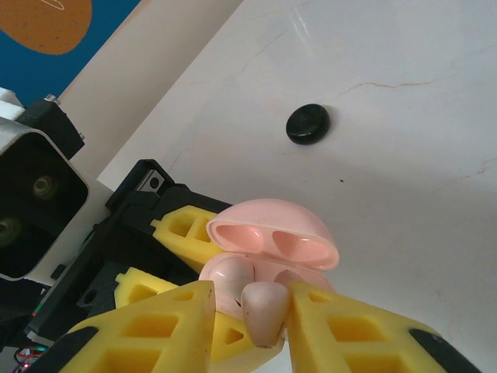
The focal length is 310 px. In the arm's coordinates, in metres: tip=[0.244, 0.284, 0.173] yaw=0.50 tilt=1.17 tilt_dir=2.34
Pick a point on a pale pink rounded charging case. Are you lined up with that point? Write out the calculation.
Pale pink rounded charging case: at (287, 242)
Where the gripper would land if lowered vertically: (251, 296)
Offset right in the image: about 0.011 m
Offset up in the image: about 0.018 m
Image right, in the arm's axes = (cos(yaw), sin(yaw)) = (cos(0.50), sin(0.50)) = (0.878, 0.479)
Image up, in the arm's axes = (-sin(yaw), cos(yaw)) = (-0.479, 0.878)
Move = offset right * image right + offset up * image up = 0.011 * (0.878, 0.479) + 0.018 * (-0.479, 0.878) = (0.001, 0.021) m
Target = tip + move = (0.244, 0.284) + (0.001, 0.021) = (0.245, 0.305) m
Length of the move = sqrt(0.001^2 + 0.021^2) = 0.021 m
Lined up (within 0.02 m)? 0.021 >= 0.02, so no
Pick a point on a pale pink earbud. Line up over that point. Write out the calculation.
Pale pink earbud: at (265, 299)
Where the gripper would land if lowered vertically: (251, 296)
Offset right in the image: about 0.012 m
Offset up in the image: about -0.005 m
Image right, in the arm's axes = (cos(yaw), sin(yaw)) = (cos(0.50), sin(0.50)) = (0.878, 0.479)
Image up, in the arm's axes = (-sin(yaw), cos(yaw)) = (-0.479, 0.878)
Move = offset right * image right + offset up * image up = 0.012 * (0.878, 0.479) + (-0.005) * (-0.479, 0.878) = (0.013, 0.001) m
Target = tip + move = (0.244, 0.284) + (0.013, 0.001) = (0.257, 0.285) m
Length of the move = sqrt(0.013^2 + 0.001^2) = 0.013 m
Lined up before moving (within 0.02 m)? 0.013 < 0.02, so yes
